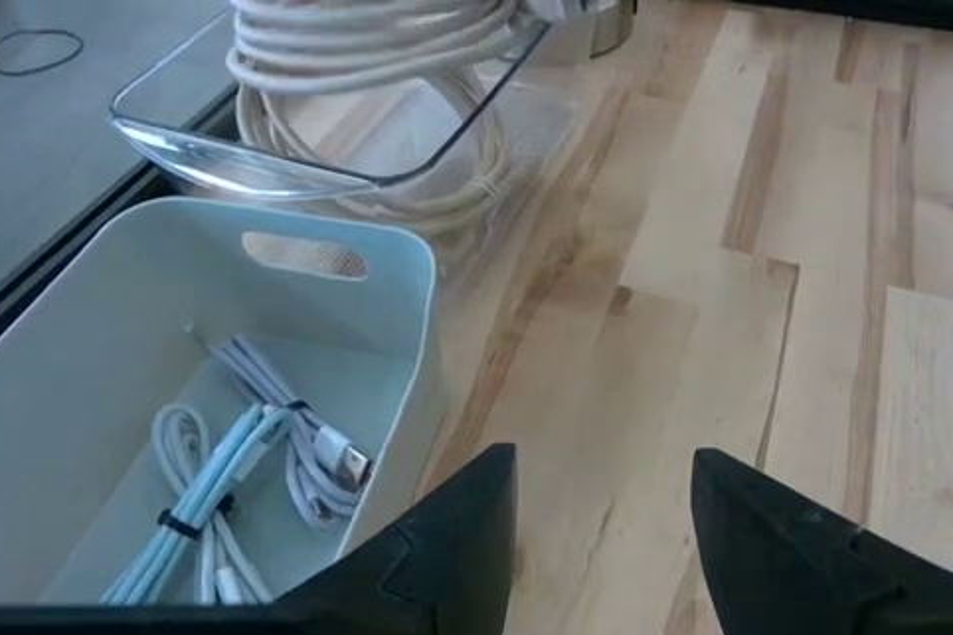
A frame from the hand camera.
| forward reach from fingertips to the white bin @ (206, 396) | 17.0 centimetres |
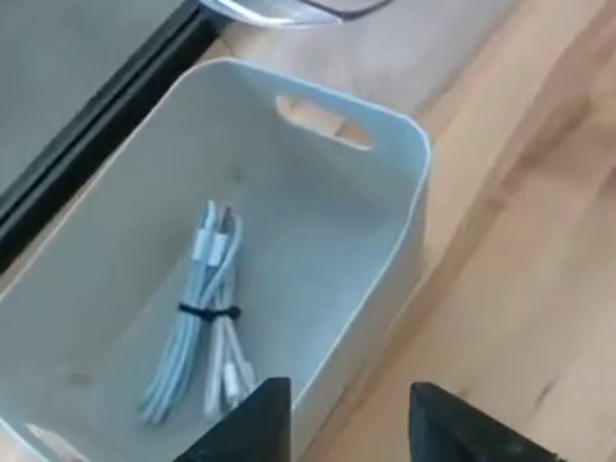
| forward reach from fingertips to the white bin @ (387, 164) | 19.3 centimetres |
